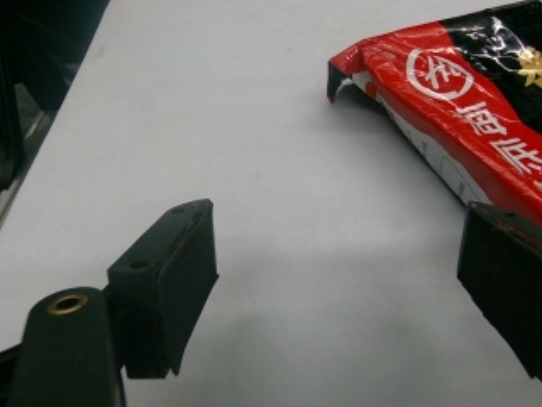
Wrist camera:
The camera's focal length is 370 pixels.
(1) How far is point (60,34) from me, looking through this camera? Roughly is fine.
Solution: It's about 117 cm away.
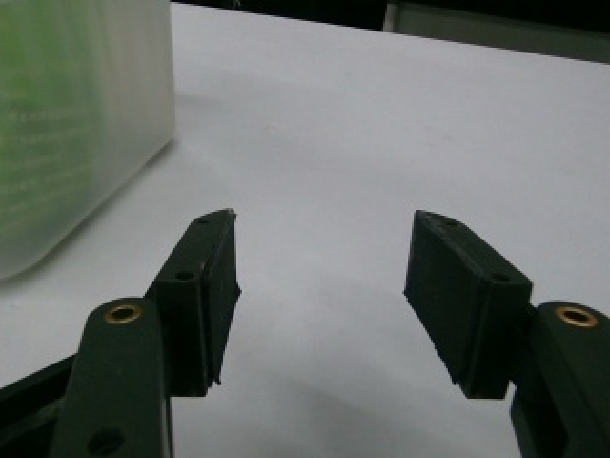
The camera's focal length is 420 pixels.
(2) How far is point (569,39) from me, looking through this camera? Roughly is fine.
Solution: It's about 136 cm away.
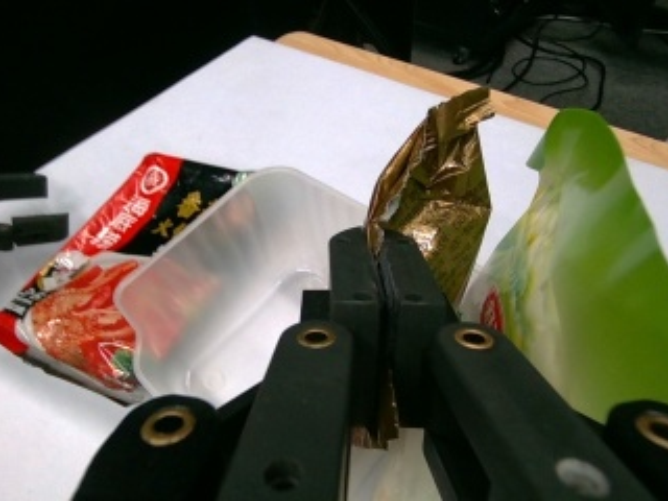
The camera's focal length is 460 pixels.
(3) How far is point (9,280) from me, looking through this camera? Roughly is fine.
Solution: It's about 38 cm away.
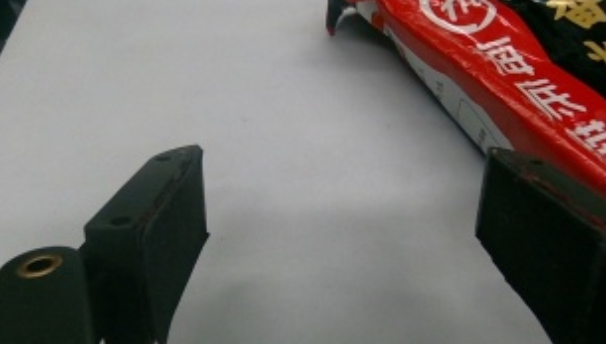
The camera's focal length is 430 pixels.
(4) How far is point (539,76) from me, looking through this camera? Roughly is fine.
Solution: It's about 13 cm away.
